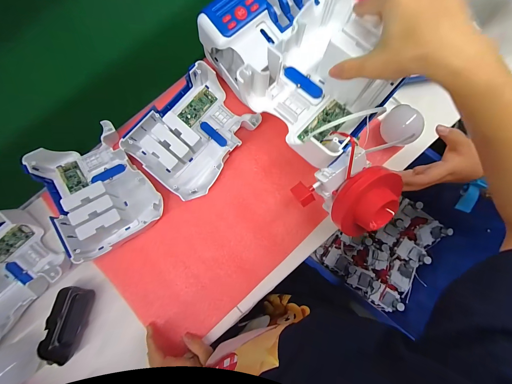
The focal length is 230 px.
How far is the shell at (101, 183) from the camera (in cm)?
36.9
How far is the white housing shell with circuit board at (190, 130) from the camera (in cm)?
37.3
